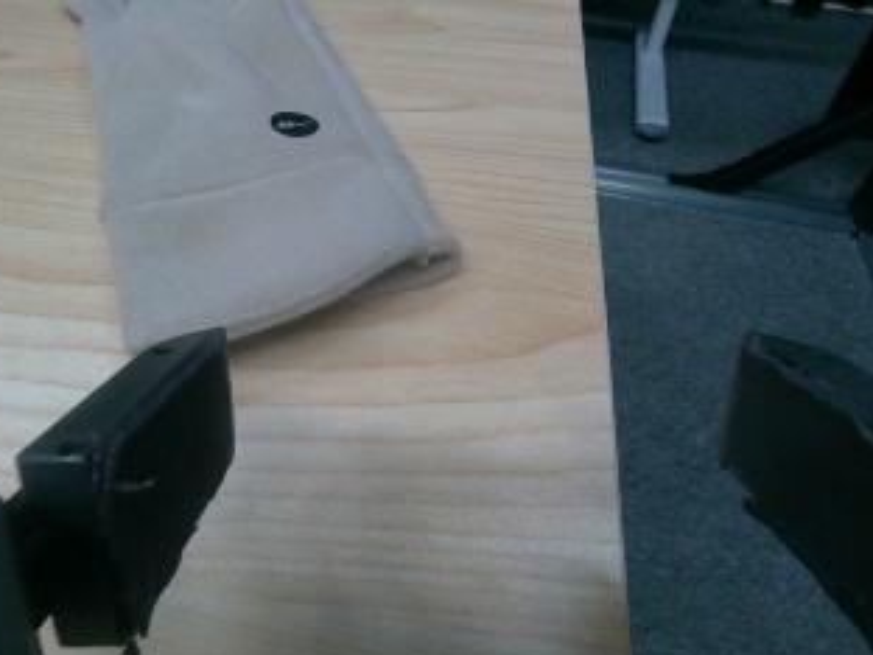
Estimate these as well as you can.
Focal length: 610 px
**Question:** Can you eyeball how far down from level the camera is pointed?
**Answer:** 49 deg

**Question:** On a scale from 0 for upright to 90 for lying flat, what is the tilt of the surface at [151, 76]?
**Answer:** 79 deg

